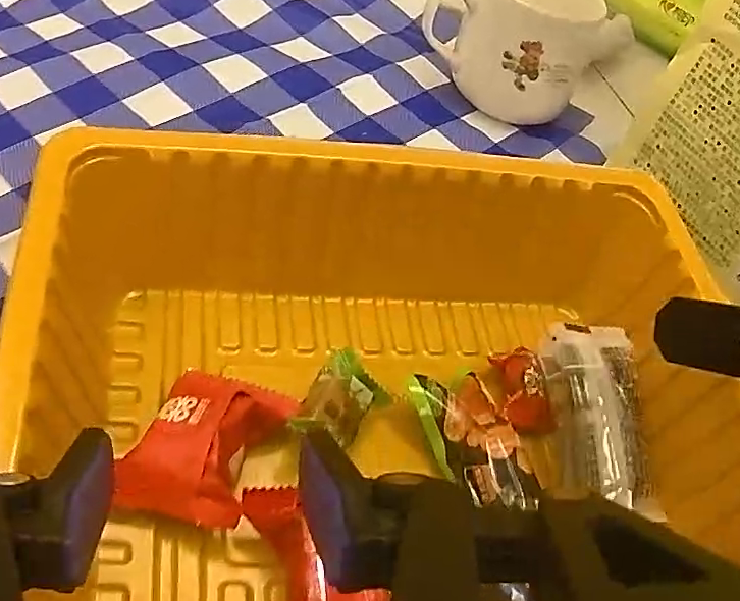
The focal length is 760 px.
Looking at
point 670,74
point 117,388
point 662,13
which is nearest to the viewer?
point 117,388

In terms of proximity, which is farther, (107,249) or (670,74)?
(670,74)

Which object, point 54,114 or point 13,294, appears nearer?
point 13,294

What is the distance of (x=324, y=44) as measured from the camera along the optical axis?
0.468 metres

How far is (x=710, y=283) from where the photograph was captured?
0.995 feet

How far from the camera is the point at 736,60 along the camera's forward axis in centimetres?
36.2

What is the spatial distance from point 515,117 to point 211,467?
301 mm

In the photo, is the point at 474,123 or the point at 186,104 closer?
the point at 186,104

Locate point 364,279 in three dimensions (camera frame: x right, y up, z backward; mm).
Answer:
(-2, 9, -333)

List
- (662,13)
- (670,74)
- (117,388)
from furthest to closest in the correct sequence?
(662,13), (670,74), (117,388)

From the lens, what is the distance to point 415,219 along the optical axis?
0.320m

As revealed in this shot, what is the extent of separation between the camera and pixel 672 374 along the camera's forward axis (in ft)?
1.001

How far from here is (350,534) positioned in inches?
3.91

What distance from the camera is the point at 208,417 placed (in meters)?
0.250

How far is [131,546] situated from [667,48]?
0.556 m

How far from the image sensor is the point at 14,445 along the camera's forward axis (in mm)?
187

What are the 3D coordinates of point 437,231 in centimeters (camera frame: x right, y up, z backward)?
(3.0, 2.9, -32.6)

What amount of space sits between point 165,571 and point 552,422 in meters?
0.161

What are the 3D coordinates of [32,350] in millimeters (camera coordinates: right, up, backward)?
(-99, -16, -208)

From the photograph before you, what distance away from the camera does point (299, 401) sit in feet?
0.966

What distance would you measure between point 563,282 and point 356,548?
0.278m

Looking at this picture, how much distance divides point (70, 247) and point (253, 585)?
13.6cm

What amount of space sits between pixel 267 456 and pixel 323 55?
0.282 meters
